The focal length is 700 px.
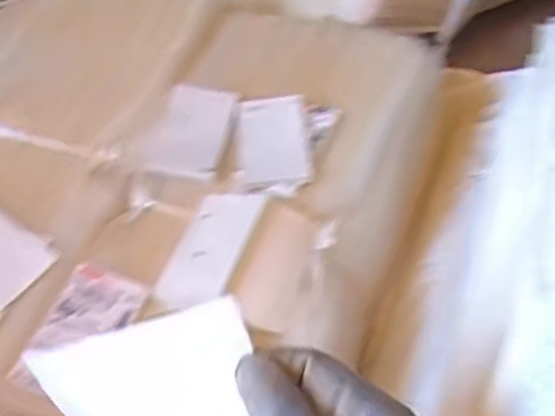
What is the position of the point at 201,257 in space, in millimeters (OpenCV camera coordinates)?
(-73, 47, 669)

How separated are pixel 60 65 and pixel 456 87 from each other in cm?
52.0

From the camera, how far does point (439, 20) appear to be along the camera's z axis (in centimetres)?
107.3

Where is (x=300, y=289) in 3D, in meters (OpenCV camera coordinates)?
(0.022, 0.078, 0.667)

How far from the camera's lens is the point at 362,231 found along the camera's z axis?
0.722 metres

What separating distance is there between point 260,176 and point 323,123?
0.334 feet

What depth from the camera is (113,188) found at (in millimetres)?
758

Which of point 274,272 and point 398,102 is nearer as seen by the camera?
point 274,272

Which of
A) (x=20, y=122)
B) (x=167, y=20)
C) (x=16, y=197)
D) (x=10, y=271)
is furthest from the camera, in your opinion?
(x=167, y=20)

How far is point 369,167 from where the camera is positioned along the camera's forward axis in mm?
766

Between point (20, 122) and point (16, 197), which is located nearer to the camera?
point (16, 197)

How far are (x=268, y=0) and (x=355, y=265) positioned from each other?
0.479 meters

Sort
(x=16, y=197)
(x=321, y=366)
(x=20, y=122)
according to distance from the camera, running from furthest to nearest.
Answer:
(x=20, y=122), (x=16, y=197), (x=321, y=366)

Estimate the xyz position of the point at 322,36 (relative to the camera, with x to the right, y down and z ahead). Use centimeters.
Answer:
(5.8, -22.3, 90.8)

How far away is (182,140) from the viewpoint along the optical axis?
791mm

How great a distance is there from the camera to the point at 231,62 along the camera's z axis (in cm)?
86.5

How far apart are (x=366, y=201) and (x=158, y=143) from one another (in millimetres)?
244

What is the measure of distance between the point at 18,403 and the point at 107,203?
230 millimetres

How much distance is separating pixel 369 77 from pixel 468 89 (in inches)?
7.41

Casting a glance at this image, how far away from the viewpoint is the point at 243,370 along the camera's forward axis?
0.290 meters

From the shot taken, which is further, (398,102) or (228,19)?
(228,19)

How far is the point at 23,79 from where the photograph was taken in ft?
2.845

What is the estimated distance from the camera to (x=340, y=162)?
2.517ft
